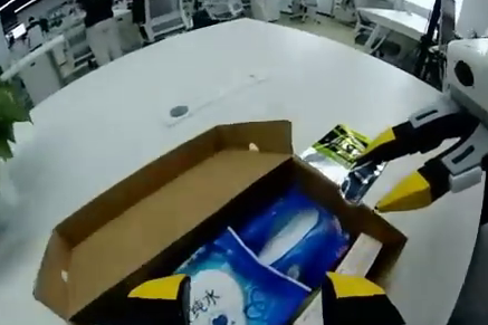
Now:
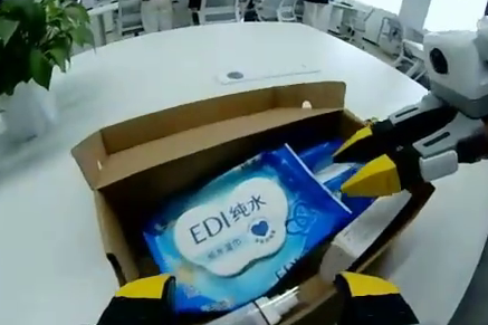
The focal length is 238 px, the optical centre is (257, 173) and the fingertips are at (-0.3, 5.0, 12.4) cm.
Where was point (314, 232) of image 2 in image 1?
[273, 319]
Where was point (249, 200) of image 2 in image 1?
[204, 295]
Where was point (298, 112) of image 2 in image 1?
[245, 159]
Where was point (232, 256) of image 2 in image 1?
out of view
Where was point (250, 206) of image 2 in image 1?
[206, 301]
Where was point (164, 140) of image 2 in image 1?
[120, 221]
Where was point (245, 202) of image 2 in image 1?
[200, 298]
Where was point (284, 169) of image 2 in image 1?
[230, 258]
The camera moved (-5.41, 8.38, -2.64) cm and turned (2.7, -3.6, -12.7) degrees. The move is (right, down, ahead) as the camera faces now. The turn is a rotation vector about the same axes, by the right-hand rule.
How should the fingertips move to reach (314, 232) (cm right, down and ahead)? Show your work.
In image 1: (273, 319)
Lens distortion: too large to triangulate
Depth by eye ≈ 20.1 cm
Right of the camera ≈ 5.0 cm
Down from the camera ≈ 5.2 cm
From the fingertips = (right, down, depth) - fingertips = (5.0, 5.2, 20.1) - (-0.3, 5.0, 12.4) = (5.3, 0.2, 7.7) cm
Between the fingers? no
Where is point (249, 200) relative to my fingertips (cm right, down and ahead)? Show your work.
In image 1: (204, 295)
Lens distortion: too large to triangulate
Depth by eye ≈ 21.8 cm
Right of the camera = (x - centre x) × depth / focal length = (249 - 257) × 21.8 / 238 = -0.7 cm
Down from the camera = (y - centre y) × depth / focal length = (200 - 173) × 21.8 / 238 = 2.5 cm
From the fingertips = (right, down, depth) - fingertips = (-0.7, 2.5, 21.8) - (-0.3, 5.0, 12.4) = (-0.4, -2.5, 9.4) cm
Between the fingers? no
